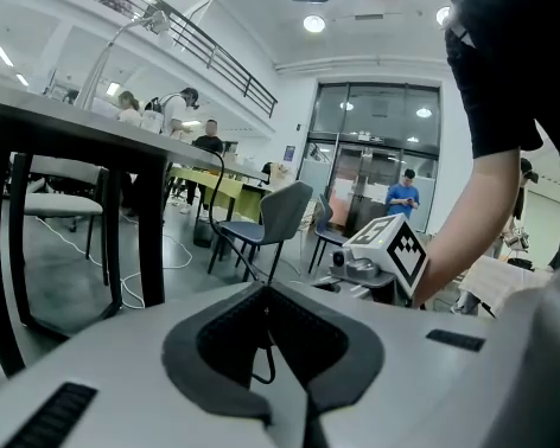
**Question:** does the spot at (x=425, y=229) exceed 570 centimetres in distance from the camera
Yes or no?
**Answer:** no

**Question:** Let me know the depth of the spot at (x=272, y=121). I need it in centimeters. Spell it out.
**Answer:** four hundred ninety-five centimetres

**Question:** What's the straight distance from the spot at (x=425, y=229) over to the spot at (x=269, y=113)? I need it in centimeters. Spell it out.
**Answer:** five hundred twenty-four centimetres

